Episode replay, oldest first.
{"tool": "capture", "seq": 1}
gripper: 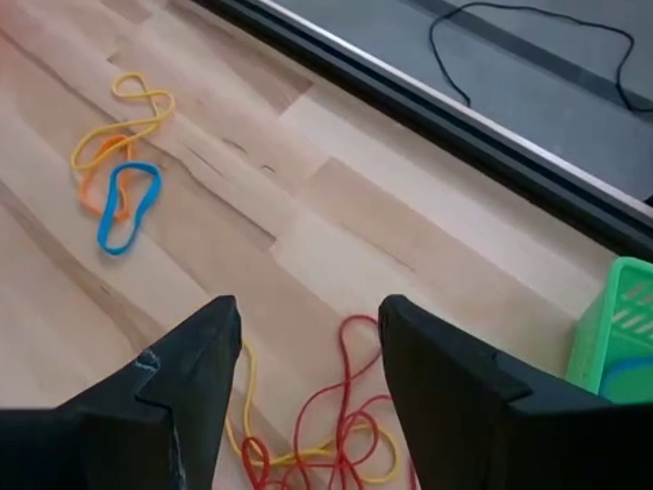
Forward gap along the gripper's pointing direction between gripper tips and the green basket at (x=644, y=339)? It's 11.1 centimetres.
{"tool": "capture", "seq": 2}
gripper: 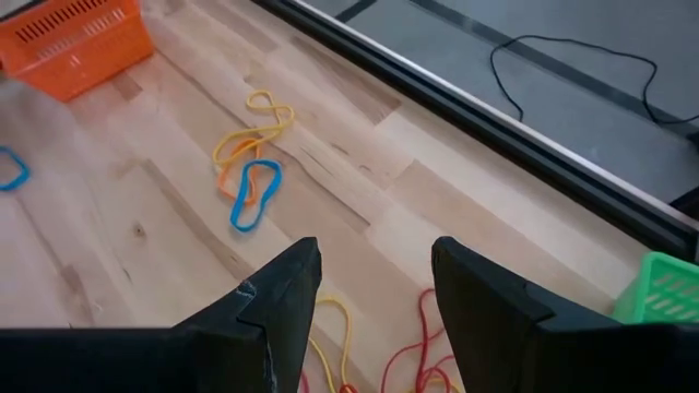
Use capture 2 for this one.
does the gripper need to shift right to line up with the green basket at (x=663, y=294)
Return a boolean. True
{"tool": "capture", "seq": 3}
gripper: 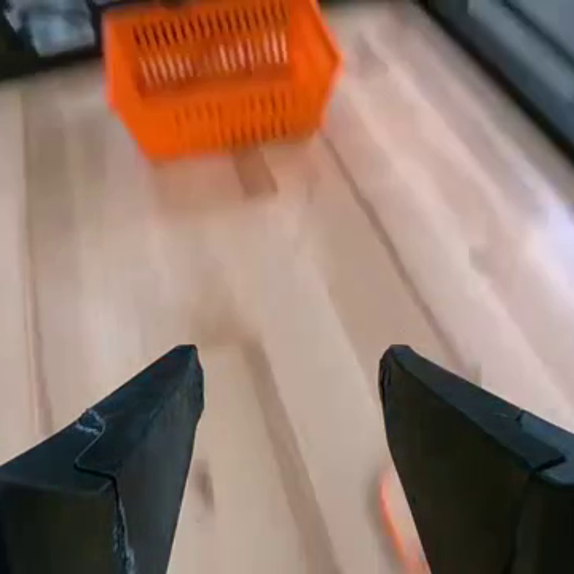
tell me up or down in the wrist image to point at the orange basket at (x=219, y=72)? Head up to aim at the orange basket at (x=219, y=72).
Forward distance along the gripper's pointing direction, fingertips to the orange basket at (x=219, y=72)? That'd be 35.3 centimetres.
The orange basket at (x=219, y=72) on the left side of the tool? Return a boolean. True
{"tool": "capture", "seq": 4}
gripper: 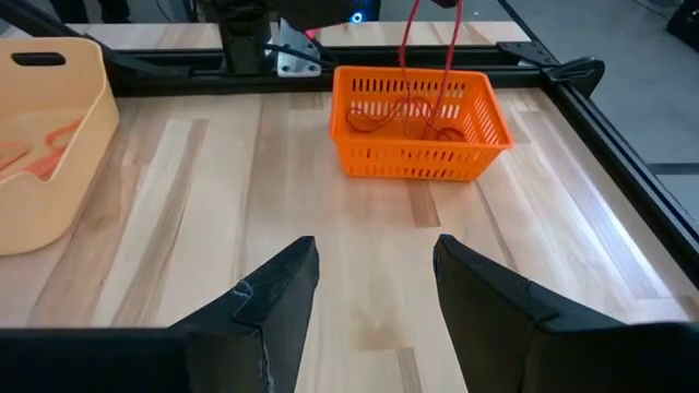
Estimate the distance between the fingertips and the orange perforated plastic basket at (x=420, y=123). approx 30.3 centimetres
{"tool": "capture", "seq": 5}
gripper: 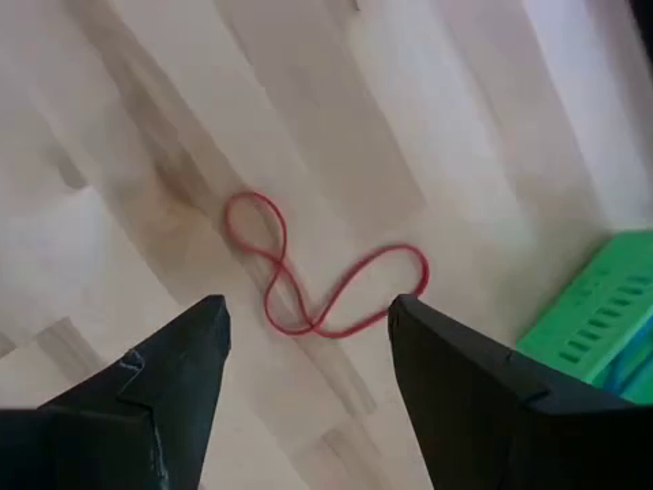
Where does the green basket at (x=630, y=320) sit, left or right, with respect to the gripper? Should be right.
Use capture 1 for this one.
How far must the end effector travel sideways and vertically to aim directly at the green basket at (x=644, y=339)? Shift it 19.2 centimetres right and 7.8 centimetres down.
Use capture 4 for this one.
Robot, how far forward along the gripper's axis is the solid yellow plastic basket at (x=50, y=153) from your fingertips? About 23.2 centimetres.
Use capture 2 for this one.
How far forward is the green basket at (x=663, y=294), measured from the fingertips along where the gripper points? Looks like 9.3 centimetres.
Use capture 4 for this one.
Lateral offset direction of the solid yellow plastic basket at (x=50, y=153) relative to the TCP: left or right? Left for the solid yellow plastic basket at (x=50, y=153).
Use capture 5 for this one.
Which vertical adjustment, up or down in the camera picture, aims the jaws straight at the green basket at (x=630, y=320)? Down, toward the green basket at (x=630, y=320).
